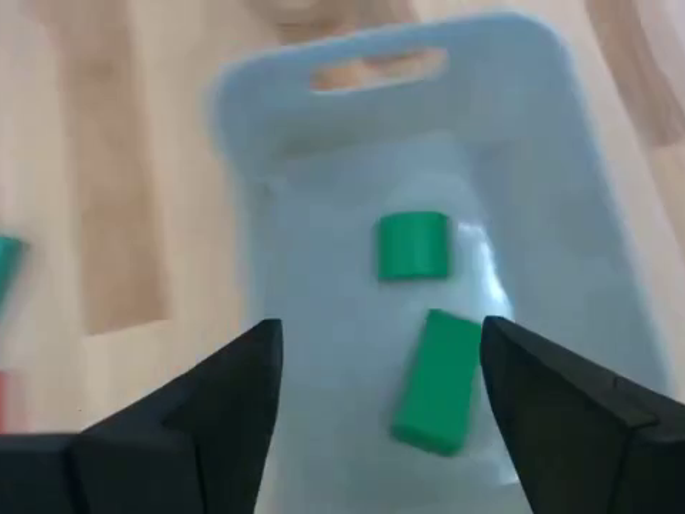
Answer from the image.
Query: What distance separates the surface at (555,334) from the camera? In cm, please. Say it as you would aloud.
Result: twenty-one centimetres
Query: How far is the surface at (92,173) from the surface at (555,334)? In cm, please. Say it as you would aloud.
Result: twenty-five centimetres
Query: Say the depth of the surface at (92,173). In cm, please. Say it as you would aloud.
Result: twenty-five centimetres
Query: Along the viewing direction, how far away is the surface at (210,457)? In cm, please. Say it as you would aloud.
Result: six centimetres
